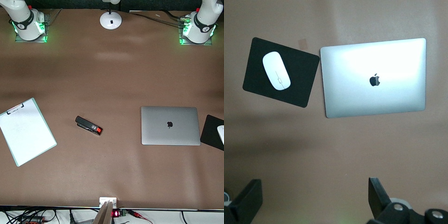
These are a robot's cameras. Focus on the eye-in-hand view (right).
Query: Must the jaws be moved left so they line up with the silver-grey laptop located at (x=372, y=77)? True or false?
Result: False.
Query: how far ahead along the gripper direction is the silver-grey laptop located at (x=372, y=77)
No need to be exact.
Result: 38 cm.
